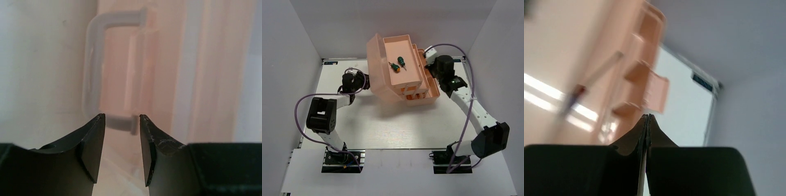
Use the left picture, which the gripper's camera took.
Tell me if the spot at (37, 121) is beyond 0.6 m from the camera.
Nope.

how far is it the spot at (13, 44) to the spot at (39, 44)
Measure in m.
0.036 m.

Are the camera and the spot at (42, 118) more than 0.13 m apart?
Yep.

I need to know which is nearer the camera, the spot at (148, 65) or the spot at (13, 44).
The spot at (13, 44).

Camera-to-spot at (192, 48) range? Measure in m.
0.227 m.

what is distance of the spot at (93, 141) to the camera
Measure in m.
0.101 m.

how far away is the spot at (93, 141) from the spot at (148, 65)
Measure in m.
0.172 m.

